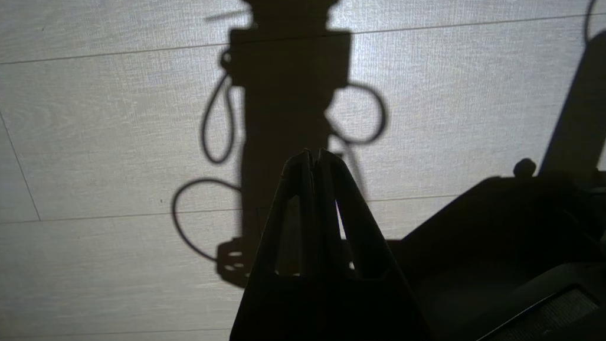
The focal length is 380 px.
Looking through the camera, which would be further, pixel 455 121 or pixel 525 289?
pixel 455 121

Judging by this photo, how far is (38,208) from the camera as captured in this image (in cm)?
47.9

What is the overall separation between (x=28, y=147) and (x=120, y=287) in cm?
22.5

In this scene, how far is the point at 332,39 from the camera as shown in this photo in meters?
0.41

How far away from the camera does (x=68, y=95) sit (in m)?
0.42

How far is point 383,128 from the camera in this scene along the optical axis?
0.45 meters

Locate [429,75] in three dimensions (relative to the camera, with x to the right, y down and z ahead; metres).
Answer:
(0.137, -0.104, 0.429)

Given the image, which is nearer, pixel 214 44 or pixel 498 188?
pixel 214 44

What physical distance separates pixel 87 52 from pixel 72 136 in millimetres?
104

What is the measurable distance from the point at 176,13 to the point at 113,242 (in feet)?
1.00

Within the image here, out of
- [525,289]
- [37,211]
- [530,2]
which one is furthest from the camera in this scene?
[37,211]

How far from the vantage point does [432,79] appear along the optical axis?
1.414 ft

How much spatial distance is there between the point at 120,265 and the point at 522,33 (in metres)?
0.56

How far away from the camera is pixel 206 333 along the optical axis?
1.864 ft

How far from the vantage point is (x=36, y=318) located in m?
0.55

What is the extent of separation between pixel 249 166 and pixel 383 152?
160 mm

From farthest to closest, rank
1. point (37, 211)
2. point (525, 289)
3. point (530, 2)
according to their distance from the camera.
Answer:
1. point (37, 211)
2. point (530, 2)
3. point (525, 289)

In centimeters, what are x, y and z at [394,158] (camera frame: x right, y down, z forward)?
(10.8, -1.4, 46.5)

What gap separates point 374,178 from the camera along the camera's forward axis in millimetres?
474

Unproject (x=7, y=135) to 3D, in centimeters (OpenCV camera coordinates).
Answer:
(-35.6, -4.2, 44.1)

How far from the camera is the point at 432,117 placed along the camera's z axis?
447mm

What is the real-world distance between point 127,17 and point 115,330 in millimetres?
449
